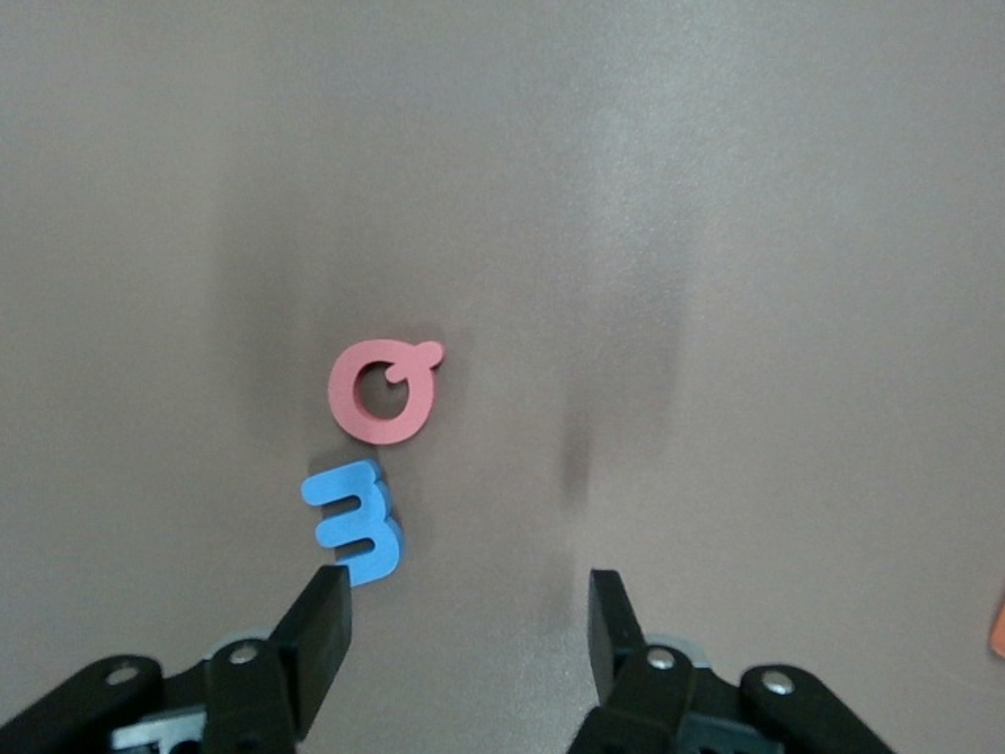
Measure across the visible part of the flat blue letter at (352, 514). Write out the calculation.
Actual span ≈ 3.7 cm
Edges: (336, 466), (374, 580)
Span in the image = √((374 − 336)² + (580 − 466)²) = 120 px
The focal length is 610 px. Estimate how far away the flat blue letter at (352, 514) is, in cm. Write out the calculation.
Distance from the camera = focal length × actual span ÷ span in the image = 610 × 3.7 ÷ 120 = 18.8 cm
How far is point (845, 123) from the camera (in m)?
0.18
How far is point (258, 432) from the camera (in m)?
0.20
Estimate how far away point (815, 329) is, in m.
0.19
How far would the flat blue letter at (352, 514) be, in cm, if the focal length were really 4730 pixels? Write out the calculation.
Distance from the camera = focal length × actual span ÷ span in the image = 4730 × 3.7 ÷ 120 = 145.8 cm
